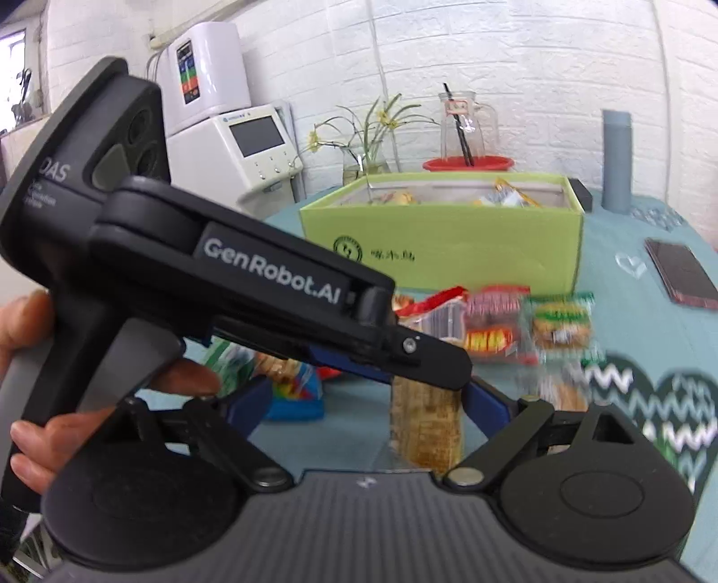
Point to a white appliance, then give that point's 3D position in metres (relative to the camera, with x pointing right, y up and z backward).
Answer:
(251, 148), at (-0.299, 0.377, -0.744)

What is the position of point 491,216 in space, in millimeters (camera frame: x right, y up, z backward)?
(101, 68, -263)

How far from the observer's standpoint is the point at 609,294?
0.898ft

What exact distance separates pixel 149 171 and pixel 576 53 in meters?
0.772

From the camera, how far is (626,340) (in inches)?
8.53

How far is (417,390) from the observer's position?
0.133 meters

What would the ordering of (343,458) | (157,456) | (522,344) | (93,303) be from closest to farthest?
(157,456) → (93,303) → (343,458) → (522,344)

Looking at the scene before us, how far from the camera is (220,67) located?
0.650 m

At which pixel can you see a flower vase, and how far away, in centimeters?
(365, 157), 68.5 centimeters

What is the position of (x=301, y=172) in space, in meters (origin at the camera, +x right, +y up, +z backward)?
(-0.203, 0.370, -0.927)

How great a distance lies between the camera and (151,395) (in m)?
0.258

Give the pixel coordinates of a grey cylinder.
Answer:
[617, 162]

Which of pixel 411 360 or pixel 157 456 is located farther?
pixel 411 360

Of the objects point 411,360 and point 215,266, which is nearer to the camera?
point 215,266

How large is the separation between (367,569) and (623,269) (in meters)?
0.404

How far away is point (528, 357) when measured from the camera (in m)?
0.201

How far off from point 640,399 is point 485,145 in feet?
1.936

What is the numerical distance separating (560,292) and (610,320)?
5.6 centimetres

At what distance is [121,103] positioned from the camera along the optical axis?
79 millimetres

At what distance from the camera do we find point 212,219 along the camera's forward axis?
6.6cm

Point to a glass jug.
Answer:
(466, 163)
